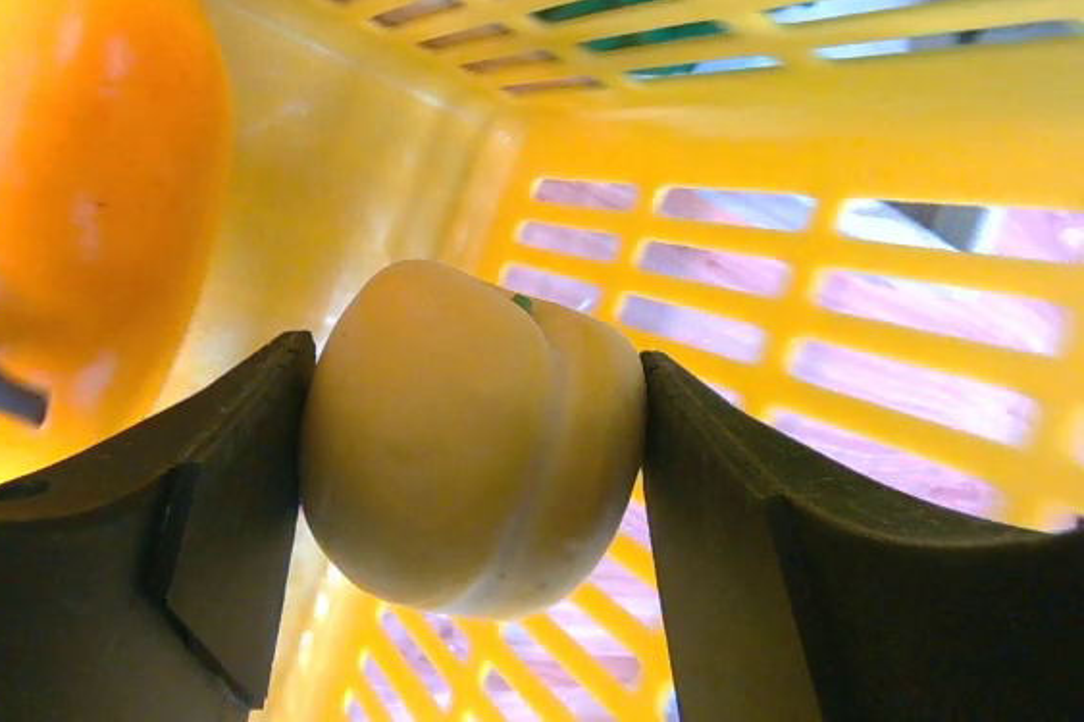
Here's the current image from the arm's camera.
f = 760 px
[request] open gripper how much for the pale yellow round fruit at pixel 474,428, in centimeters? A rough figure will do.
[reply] Around 5 cm, I'd say.
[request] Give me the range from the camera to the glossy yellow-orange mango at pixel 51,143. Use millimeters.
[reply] Maybe 129 mm.
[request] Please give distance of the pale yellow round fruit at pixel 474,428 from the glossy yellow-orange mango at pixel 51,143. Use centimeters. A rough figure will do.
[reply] Approximately 9 cm.
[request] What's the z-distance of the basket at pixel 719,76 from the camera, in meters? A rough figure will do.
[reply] I'd say 0.16 m.
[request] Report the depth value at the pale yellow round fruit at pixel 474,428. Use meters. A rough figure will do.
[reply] About 0.11 m from the camera.
